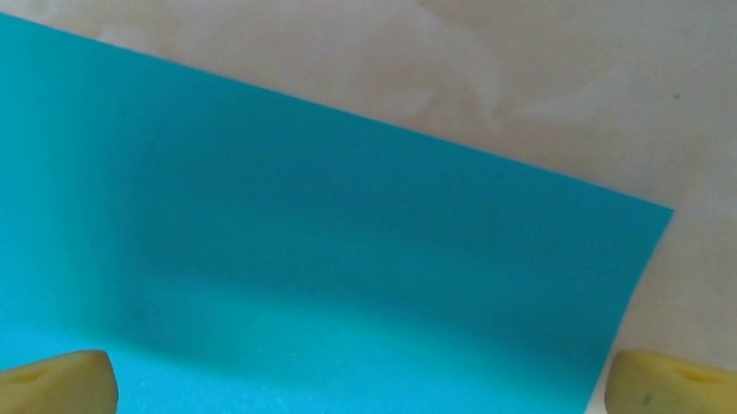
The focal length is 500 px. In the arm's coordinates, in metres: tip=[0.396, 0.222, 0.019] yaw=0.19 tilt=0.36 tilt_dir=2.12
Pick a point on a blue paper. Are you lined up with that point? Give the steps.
Blue paper: pixel (328, 297)
Going straight down, the gripper lands at: (368, 353)
Error right in the image ≈ -0.008 m
Error up in the image ≈ 0.012 m
Image right, in the arm's axes = (cos(yaw), sin(yaw)) = (cos(0.19), sin(0.19)) = (0.982, 0.189)
Image up, in the arm's axes = (-sin(yaw), cos(yaw)) = (-0.189, 0.982)
Move = error right · image right + error up · image up = -0.008 · (0.982, 0.189) + 0.012 · (-0.189, 0.982) = (-0.010, 0.010) m
New position = tip + move = (0.396, 0.222) + (-0.010, 0.010) = (0.386, 0.232) m
Length of the move = √((-0.010)² + 0.010²) = 0.014 m
Lined up (within 0.02 m)? 0.014 < 0.02, so yes
